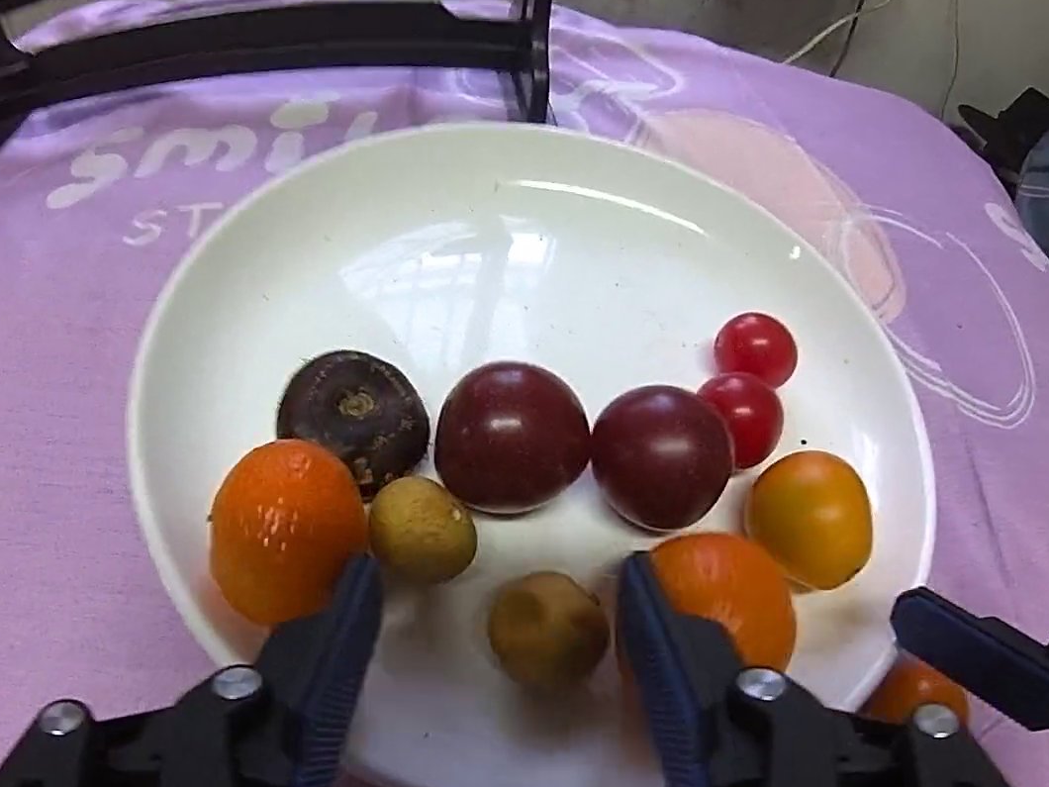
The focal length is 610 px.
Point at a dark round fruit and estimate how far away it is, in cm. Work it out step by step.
Position in the image: (354, 415)
Opposite edges: (294, 374), (420, 459)
Apparent size = √((420 - 294)² + (459 - 374)²) = 152 px
Real size ≈ 4.2 cm
Depth = focal length × real size / apparent size = 610 × 4.2 / 152 = 16.9 cm
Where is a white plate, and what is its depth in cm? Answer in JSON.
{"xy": [607, 232], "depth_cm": 24.1}
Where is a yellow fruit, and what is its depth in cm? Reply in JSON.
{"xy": [811, 519], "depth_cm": 14.4}
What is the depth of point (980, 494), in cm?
19.8
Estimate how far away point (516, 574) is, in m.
0.162
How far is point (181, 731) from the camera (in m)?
0.064
